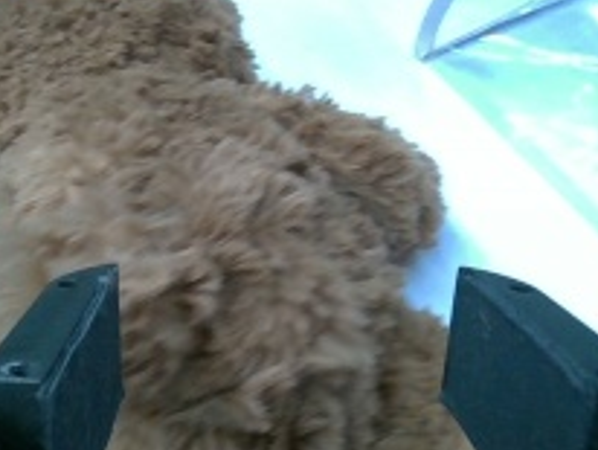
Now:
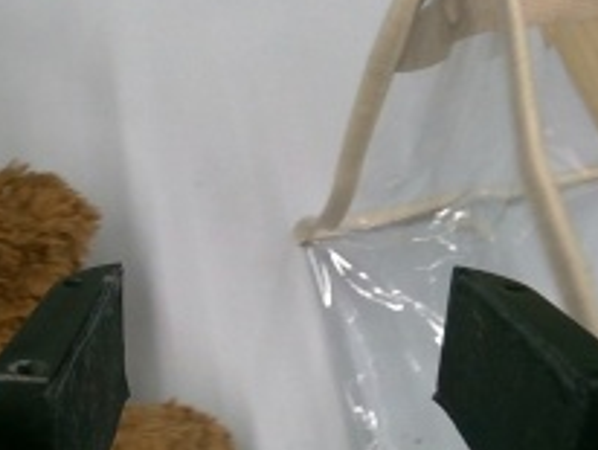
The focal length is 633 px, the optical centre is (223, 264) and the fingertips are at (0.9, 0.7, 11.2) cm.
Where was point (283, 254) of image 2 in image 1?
[408, 66]
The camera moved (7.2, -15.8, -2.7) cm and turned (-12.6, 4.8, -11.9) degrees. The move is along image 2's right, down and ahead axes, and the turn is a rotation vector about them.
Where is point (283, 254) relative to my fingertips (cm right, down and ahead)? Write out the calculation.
Same point in image 1: (408, 66)
Lens distortion: small
With the camera's turn undone = (408, 66) rotated by (12.6, -4.8, 11.9) degrees = (420, -51)
Parallax in y = -51 - 254 = -305 px
Pixels from centre = -51 - 264 = -315 px
Depth = (focal length × move down - pixels from centre × move ahead) / parallax = (633 × (-15.8) - (-315) × (-2.7)) / (-305) = (-10001.4 - 850.5) / (-305) = -10851.9 / (-305) = 35.6 cm
Right of the camera = (x - centre x) × depth / focal length = (283 - 223) × 35.6 / 633 = 3.4 cm
Down from the camera = (y - centre y) × depth / focal length = (254 - 264) × 35.6 / 633 = -0.6 cm
Offset = (right, down, depth) - fingertips = (3.4, -0.6, 35.6) - (0.9, 0.7, 11.2) = (2.5, -1.3, 24.4) cm
Would closing now pinch that exact spot? no
